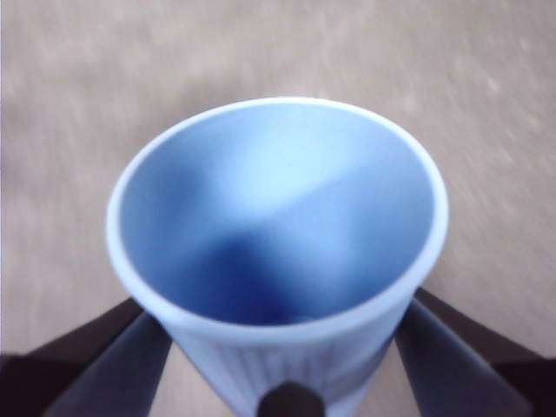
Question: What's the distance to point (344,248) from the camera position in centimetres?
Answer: 13.8 centimetres

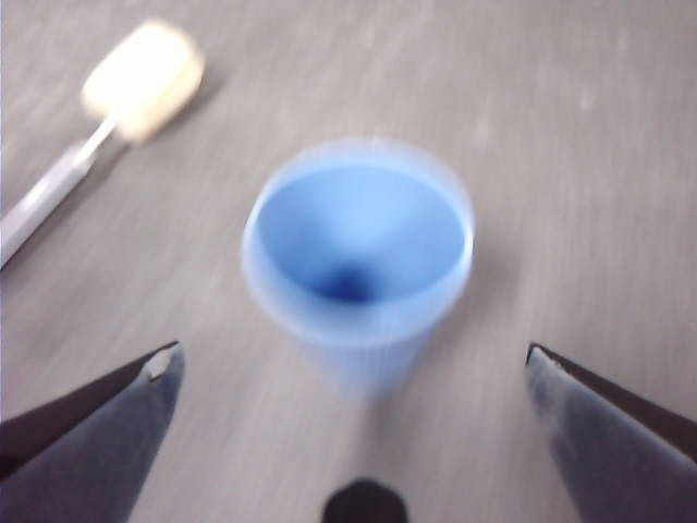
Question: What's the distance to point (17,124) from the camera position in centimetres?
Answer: 37.3 centimetres

